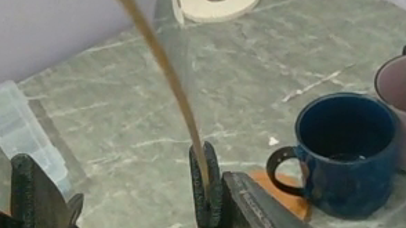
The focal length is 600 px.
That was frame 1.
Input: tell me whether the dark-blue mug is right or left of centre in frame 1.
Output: Right
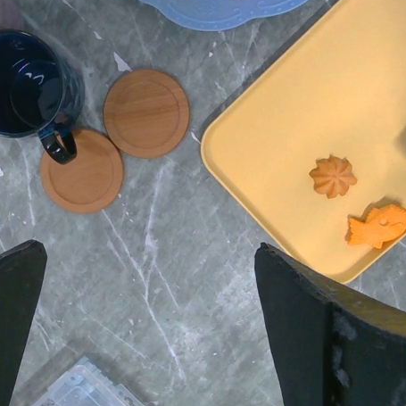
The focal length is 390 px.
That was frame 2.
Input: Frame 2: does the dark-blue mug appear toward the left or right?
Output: Left
